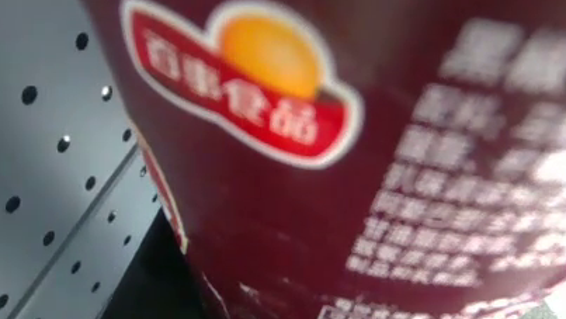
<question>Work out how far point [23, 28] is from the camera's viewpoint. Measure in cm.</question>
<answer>Its depth is about 12.3 centimeters.</answer>
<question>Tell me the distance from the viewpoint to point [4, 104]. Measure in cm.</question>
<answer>The camera is 12.4 centimeters from point [4, 104].</answer>
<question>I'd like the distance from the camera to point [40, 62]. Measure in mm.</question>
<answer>Somewhere near 132 millimeters.</answer>
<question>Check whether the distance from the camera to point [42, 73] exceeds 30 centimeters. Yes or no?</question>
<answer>no</answer>
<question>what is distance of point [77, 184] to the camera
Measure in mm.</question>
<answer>It's roughly 162 millimeters from the lens.</answer>
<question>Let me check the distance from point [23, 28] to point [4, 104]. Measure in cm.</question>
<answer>It's about 2.1 centimeters.</answer>
